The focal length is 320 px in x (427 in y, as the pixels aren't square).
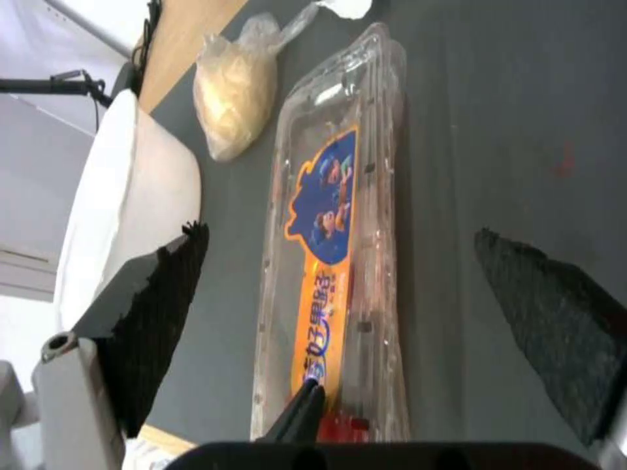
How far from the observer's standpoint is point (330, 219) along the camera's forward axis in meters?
0.19

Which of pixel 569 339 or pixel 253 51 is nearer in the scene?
pixel 569 339

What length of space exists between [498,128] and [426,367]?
0.10 meters

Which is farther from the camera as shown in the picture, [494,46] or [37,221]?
[37,221]

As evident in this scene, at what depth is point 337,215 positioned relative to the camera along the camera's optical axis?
183 millimetres

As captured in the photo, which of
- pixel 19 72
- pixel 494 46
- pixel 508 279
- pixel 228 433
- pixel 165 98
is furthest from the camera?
pixel 19 72

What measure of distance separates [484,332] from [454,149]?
7.8 cm

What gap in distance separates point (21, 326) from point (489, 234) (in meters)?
1.12

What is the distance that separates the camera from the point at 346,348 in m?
0.16

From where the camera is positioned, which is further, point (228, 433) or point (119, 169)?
point (119, 169)

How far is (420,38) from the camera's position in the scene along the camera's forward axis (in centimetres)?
21.3

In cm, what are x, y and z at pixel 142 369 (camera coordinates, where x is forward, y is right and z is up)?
(7.9, -4.3, -2.5)

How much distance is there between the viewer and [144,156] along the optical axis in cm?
32.2

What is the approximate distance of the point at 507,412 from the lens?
0.14m

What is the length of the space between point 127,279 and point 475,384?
15.1 centimetres

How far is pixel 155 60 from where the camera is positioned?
0.68 metres

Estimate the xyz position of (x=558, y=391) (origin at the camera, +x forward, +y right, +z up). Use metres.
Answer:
(0.083, 0.063, -0.030)

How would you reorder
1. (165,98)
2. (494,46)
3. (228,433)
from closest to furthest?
1. (494,46)
2. (228,433)
3. (165,98)

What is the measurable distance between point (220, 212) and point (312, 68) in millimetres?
143

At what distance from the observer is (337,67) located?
22.1cm

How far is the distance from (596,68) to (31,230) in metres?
1.23

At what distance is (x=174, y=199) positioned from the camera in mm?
346

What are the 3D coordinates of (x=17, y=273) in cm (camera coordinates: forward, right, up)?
(86.7, -81.5, -7.8)
